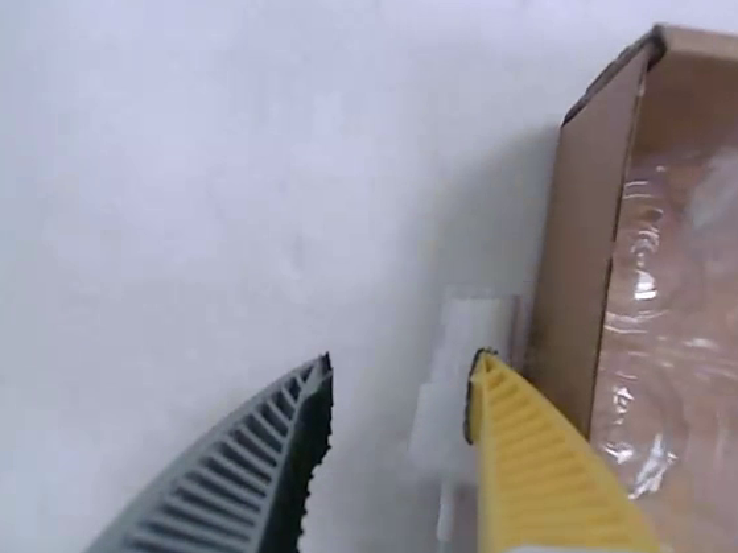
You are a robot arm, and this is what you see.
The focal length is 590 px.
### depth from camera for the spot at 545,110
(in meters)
That's 0.167 m.

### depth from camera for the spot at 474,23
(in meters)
That's 0.168 m.

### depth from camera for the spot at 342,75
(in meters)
That's 0.166 m.

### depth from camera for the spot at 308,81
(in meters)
That's 0.166 m.

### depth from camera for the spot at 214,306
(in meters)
That's 0.158 m.

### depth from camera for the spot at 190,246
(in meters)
That's 0.160 m.

